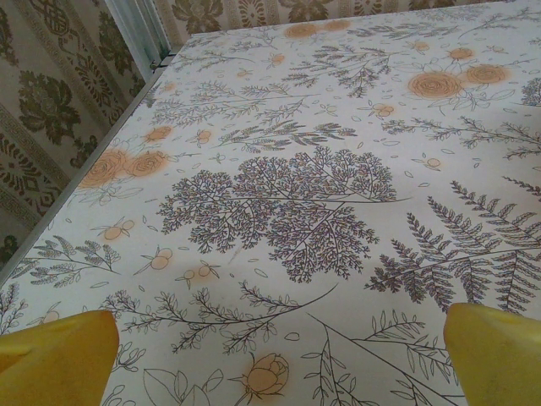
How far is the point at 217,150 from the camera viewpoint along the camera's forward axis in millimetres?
258

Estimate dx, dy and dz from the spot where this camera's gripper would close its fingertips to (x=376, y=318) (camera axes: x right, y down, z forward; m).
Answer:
(0.047, 0.020, 0.060)

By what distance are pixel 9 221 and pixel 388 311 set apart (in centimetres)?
31.9

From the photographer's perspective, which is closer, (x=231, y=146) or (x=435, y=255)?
(x=435, y=255)

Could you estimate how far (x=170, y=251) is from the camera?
20.1cm

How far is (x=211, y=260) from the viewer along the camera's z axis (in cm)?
19.1

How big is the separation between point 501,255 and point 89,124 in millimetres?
402

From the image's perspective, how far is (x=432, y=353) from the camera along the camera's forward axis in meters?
0.140

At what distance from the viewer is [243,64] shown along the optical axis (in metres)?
0.347

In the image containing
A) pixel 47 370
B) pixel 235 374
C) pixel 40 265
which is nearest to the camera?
pixel 47 370

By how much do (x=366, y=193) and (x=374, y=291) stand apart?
0.065 m

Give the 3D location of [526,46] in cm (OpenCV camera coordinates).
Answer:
(21.7, -13.5, 28.0)

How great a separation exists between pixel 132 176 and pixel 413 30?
30.6cm

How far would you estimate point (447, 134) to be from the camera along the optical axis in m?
0.226

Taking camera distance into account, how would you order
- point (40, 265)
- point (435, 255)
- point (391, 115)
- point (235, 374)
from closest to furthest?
1. point (235, 374)
2. point (435, 255)
3. point (40, 265)
4. point (391, 115)

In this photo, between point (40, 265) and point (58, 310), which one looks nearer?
point (58, 310)

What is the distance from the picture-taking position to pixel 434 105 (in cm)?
24.9

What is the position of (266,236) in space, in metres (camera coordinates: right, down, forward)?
(-0.004, 0.019, 0.196)

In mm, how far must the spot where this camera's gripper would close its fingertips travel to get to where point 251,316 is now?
76

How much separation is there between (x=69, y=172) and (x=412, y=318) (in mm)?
352

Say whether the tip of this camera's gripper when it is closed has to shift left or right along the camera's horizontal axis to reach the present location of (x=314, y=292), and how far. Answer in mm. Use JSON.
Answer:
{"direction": "right", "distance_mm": 19}

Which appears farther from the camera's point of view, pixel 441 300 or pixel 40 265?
pixel 40 265

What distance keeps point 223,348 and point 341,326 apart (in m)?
0.057

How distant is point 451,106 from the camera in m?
0.245

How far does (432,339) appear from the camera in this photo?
5.65 inches

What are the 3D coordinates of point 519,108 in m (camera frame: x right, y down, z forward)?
(0.174, -0.067, 0.230)

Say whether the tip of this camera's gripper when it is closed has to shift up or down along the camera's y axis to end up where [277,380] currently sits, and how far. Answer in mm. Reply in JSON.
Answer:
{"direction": "down", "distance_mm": 43}
